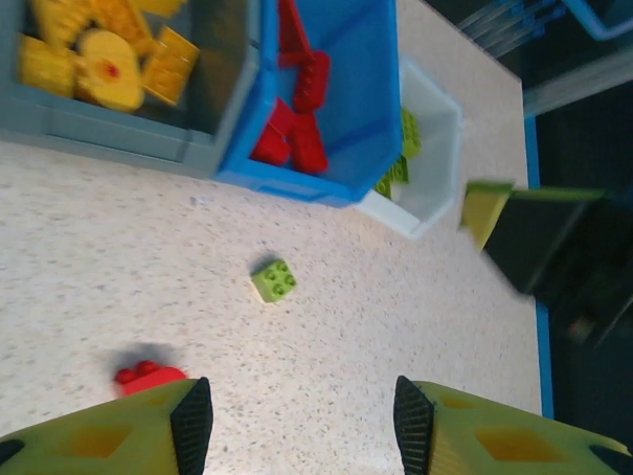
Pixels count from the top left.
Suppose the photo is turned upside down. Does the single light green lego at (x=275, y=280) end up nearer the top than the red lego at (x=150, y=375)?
No.
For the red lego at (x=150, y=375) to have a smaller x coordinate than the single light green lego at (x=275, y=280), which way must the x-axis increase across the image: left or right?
Right.
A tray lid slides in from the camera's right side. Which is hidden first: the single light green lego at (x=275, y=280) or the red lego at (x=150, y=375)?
The single light green lego.
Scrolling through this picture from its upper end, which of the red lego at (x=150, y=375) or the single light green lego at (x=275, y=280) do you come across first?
The single light green lego.
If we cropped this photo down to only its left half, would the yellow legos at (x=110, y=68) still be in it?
Yes.
